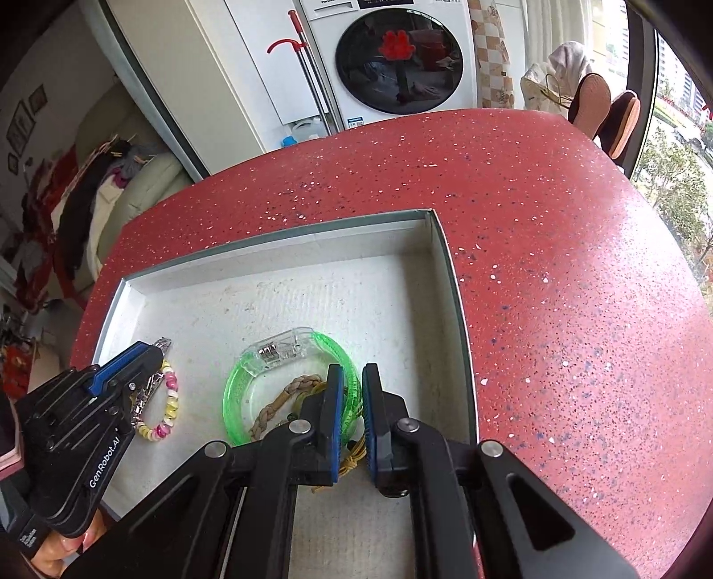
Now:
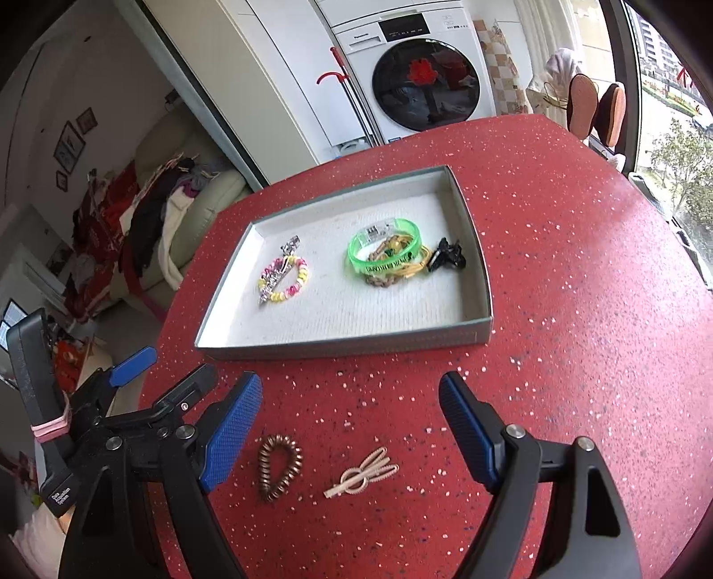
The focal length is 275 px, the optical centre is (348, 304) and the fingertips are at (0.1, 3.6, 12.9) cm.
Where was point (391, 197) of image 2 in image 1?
[323, 257]
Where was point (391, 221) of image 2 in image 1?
[307, 335]
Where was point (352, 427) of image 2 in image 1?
out of view
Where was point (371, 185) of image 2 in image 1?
[293, 236]
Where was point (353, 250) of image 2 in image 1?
[235, 388]
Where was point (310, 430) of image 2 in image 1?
out of view
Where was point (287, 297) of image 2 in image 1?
[156, 439]
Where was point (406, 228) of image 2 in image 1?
[331, 352]
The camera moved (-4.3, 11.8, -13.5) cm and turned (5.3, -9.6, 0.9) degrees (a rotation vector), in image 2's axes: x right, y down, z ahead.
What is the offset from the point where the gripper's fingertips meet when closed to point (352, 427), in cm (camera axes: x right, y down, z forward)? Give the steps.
In image 1: out of view, so can't triangulate
Depth ≈ 19.1 cm
Right of the camera ≈ 0.3 cm
Down from the camera ≈ 9.2 cm
Offset = (right, down, depth) - fingertips = (0.3, 9.2, 19.1) - (0.1, 3.6, 12.9) = (0.2, 5.6, 6.2) cm
Between the fingers? no
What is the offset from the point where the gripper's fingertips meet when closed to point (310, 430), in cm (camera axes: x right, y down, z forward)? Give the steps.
In image 1: out of view, so can't triangulate
Depth ≈ 20.2 cm
Right of the camera ≈ -3.1 cm
Down from the camera ≈ 10.1 cm
Offset = (right, down, depth) - fingertips = (-3.1, 10.1, 20.2) - (0.1, 3.6, 12.9) = (-3.2, 6.5, 7.3) cm
Between the fingers? no
